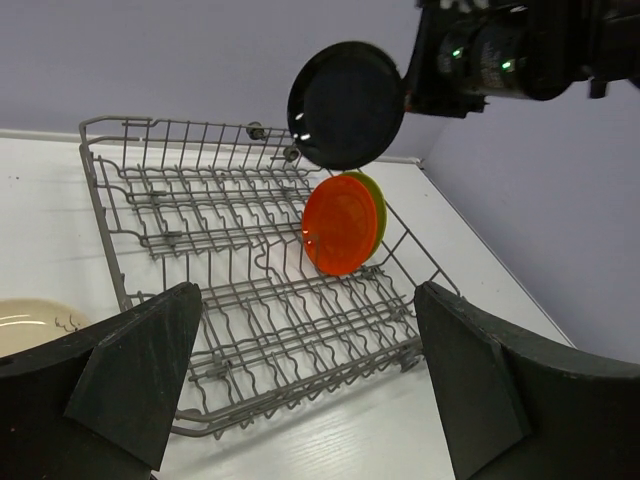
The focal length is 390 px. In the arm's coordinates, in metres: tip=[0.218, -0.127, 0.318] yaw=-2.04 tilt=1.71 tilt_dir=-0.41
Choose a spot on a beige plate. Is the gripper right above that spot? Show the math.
Beige plate: at (32, 322)
Where the gripper would land: below the image
Error right in the image ≈ -0.194 m
Error up in the image ≈ 0.140 m
Image right, in the arm's axes = (cos(yaw), sin(yaw)) = (cos(-2.04), sin(-2.04)) = (-0.452, -0.892)
Image up, in the arm's axes = (-sin(yaw), cos(yaw)) = (0.892, -0.452)
Move = error right × image right + error up × image up = -0.194 × (-0.452, -0.892) + 0.140 × (0.892, -0.452) = (0.213, 0.110) m
Goal = tip + move = (0.218, -0.127) + (0.213, 0.110) = (0.431, -0.017) m
Length of the move = √(0.213² + 0.110²) = 0.240 m
Lined up (within 0.02 m)? 0.240 ≥ 0.02, so no
